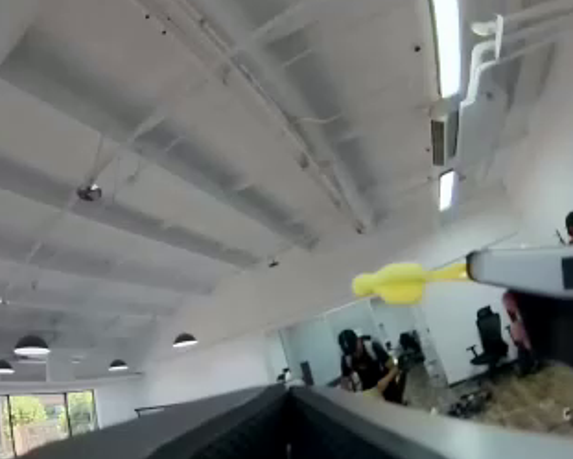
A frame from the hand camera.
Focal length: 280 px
**For my depth test, please say which of the brush at (395,277) and the spot at (476,104) is the farther object.
[a] the brush at (395,277) [b] the spot at (476,104)**
b

**Estimate depth: the spot at (535,190).
[a] 2.54 meters [b] 1.66 meters [c] 3.89 meters**
c

**For this image, is the spot at (376,131) less than 5.1 meters away from the camera?
[a] No [b] Yes**
b

**Find the real distance, not the image one, between the brush at (395,277) and the spot at (376,131).
[a] 3.58 meters [b] 6.88 meters [c] 13.23 meters [d] 25.45 meters**
a

**How far are the spot at (509,211) and the spot at (535,190) from each other?
[a] 0.48 meters [b] 2.27 meters [c] 1.04 meters**
c

